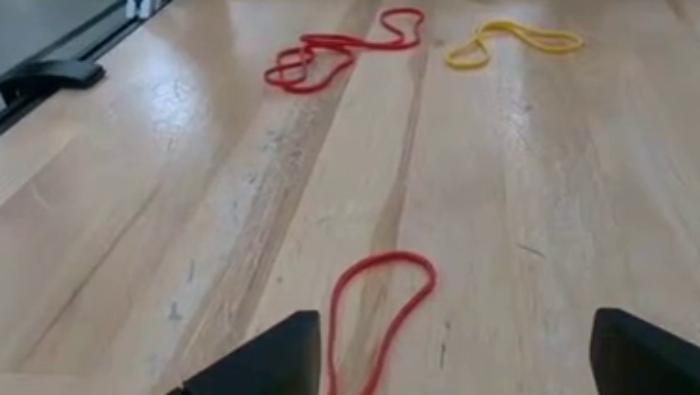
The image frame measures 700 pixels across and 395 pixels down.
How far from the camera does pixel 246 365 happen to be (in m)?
0.082

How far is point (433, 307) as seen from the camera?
22.5 cm

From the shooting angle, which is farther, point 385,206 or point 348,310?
point 385,206

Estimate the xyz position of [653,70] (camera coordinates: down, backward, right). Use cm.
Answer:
(-8.2, -38.8, 19.6)

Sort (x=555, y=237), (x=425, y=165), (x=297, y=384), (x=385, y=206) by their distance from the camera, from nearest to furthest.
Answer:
(x=297, y=384) → (x=555, y=237) → (x=385, y=206) → (x=425, y=165)

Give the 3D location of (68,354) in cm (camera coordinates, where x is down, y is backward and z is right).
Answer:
(5.5, -21.9, -9.7)

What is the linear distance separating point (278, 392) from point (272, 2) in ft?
1.641

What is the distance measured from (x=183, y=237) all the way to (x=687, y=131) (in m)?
0.264

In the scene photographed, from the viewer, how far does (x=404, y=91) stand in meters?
0.382

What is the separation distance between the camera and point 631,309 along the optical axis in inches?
8.54

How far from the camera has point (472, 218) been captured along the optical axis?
26.9 cm

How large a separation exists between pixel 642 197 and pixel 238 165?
19.6 centimetres

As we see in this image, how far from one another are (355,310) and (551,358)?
7.2 centimetres

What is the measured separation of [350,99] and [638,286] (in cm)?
20.7

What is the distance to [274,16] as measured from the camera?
511mm

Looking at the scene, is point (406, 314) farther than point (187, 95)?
No

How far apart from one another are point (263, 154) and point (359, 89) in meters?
0.089

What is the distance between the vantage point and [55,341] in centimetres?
22.5

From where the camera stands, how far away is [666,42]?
42.6 centimetres

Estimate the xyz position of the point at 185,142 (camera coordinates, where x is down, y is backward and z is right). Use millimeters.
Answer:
(-29, -344, -88)

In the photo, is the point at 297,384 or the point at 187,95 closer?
the point at 297,384

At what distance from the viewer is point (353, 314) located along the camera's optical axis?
22.5cm

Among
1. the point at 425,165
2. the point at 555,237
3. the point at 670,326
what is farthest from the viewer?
the point at 425,165
